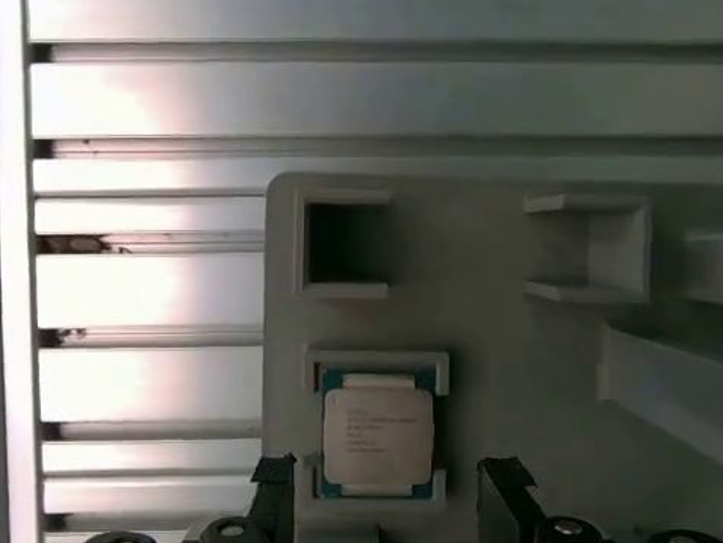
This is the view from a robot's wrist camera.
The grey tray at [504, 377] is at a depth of 25.3 cm.
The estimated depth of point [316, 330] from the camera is 24.7 cm.
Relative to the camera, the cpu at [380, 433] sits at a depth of 23.7 cm.
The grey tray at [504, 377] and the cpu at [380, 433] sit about 5.8 cm from each other.
